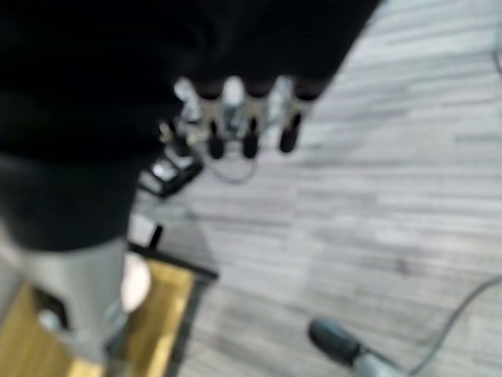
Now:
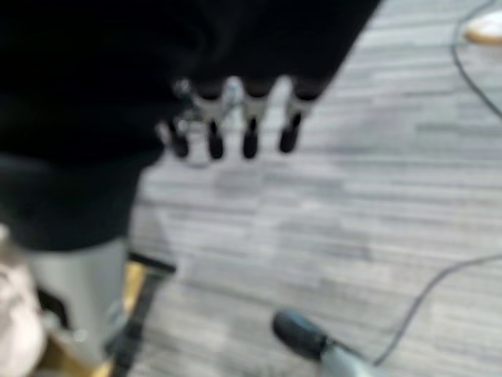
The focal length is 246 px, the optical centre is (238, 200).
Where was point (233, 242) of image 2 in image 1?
[270, 252]
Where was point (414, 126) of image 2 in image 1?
[453, 137]
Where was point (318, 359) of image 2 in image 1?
[351, 365]
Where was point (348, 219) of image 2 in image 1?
[383, 232]
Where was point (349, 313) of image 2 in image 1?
[384, 324]
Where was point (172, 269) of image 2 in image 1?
[215, 276]
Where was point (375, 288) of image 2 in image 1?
[411, 301]
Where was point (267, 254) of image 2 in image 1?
[303, 264]
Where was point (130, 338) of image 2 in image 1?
[181, 337]
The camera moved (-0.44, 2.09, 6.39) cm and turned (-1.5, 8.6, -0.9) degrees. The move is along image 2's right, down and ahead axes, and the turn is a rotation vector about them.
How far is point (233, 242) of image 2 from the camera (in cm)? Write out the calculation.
In image 1: (270, 252)
Lens distortion: small
Corrected for the turn = (270, 252) rotated by (1.5, -8.6, 0.9) degrees = (232, 245)
Shift in y = 245 - 242 = 3 px, too small to triangulate
Depth ≈ 67.6 cm
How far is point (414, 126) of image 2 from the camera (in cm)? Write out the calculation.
In image 1: (453, 137)
Lens distortion: small
Corrected for the turn = (453, 137) rotated by (1.5, -8.6, 0.9) degrees = (397, 140)
Shift in x = 397 - 414 = -17 px
Pixels from centre = 397 - 238 = 159 px
Depth = (focal length · move right - pixels from centre · move ahead) / shift = (246 · (-0.44) - 159 · 6.39) / (-17) = (-108.24 - 1016.01) / (-17) = -1124.25 / (-17) = 66.1 cm
